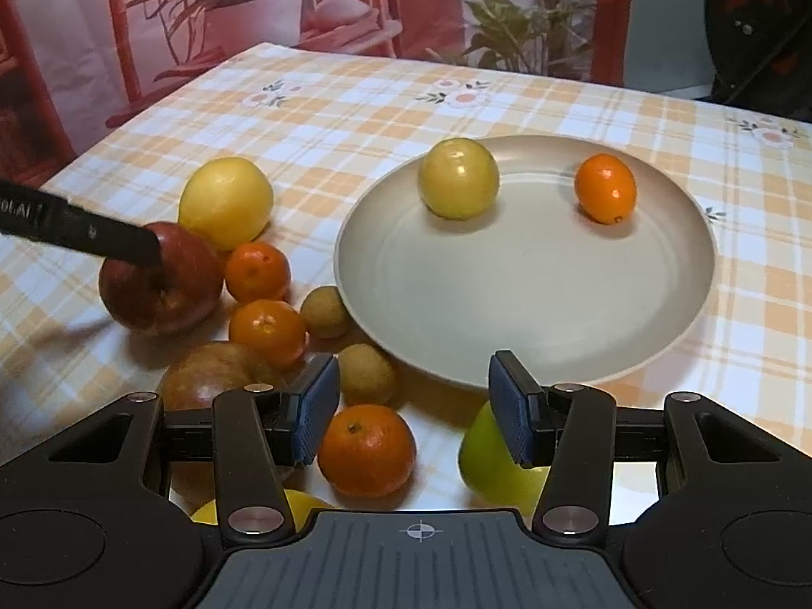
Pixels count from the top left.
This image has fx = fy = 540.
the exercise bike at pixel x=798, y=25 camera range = 91 cm.
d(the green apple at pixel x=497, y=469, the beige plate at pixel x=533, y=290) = 12 cm.
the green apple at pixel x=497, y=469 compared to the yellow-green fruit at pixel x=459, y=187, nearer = The green apple.
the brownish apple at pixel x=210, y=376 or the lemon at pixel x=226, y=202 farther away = The lemon.
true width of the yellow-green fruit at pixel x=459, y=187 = 5 cm.
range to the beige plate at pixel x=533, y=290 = 27 cm.
